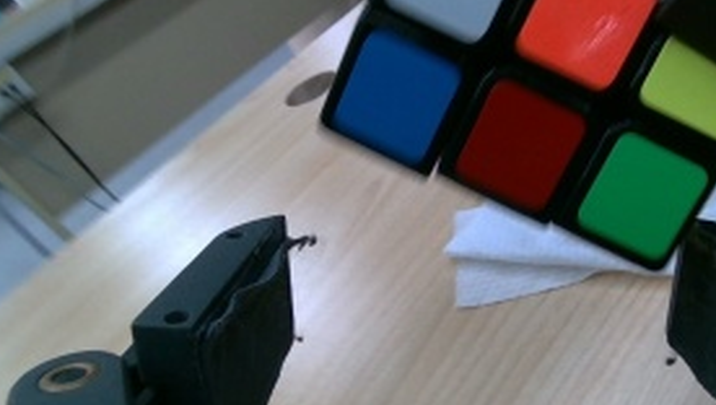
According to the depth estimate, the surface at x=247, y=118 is 49.3 cm from the camera.
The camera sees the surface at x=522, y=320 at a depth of 20.5 cm.
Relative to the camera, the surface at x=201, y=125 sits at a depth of 167.7 cm.
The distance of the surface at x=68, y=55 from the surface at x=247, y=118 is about 115.5 cm.
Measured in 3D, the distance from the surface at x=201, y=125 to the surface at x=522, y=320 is 157.5 cm.
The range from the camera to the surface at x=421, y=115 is 10.6 cm.
